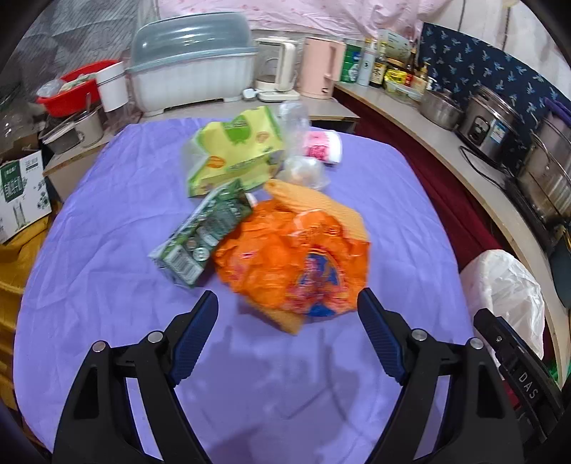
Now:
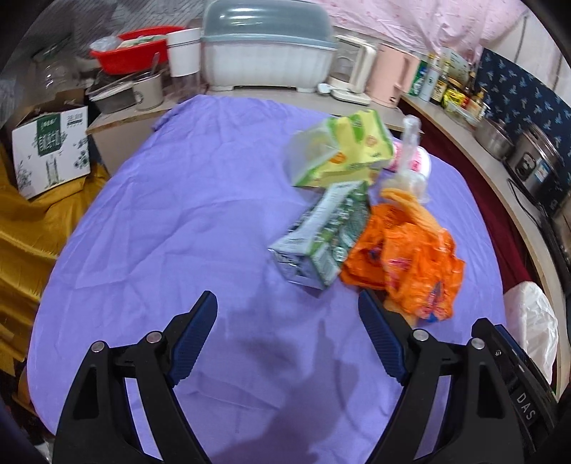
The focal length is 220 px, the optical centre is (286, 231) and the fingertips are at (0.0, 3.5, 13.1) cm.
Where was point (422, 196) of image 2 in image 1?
[317, 180]
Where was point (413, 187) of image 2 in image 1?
[297, 173]
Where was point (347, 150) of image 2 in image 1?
[223, 153]
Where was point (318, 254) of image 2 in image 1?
[170, 256]
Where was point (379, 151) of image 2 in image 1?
[270, 144]
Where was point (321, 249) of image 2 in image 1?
[173, 251]
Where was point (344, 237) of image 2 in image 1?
[206, 237]
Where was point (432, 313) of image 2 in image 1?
[321, 306]
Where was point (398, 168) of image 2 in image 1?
[288, 157]
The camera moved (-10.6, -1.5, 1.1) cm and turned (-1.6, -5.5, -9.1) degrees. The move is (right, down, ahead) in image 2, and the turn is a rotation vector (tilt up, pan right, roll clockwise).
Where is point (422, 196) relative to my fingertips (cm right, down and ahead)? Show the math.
Same point in image 1: (317, 180)
Lens distortion: too large to triangulate
Depth ≈ 24.5 cm
Right of the camera ≈ 17.7 cm
Down from the camera ≈ -4.7 cm
From the fingertips = (right, down, depth) - fingertips = (17.7, -4.7, 24.5) - (0.0, 3.5, 13.1) = (17.7, -8.2, 11.4) cm
Between the fingers? no
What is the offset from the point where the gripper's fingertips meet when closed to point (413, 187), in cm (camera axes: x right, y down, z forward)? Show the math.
Same point in image 1: (297, 173)
Lens distortion: too large to triangulate
Depth ≈ 23.1 cm
Right of the camera ≈ 15.4 cm
Down from the camera ≈ -5.4 cm
From the fingertips = (right, down, depth) - fingertips = (15.4, -5.4, 23.1) - (0.0, 3.5, 13.1) = (15.4, -8.9, 10.0) cm
Between the fingers? no
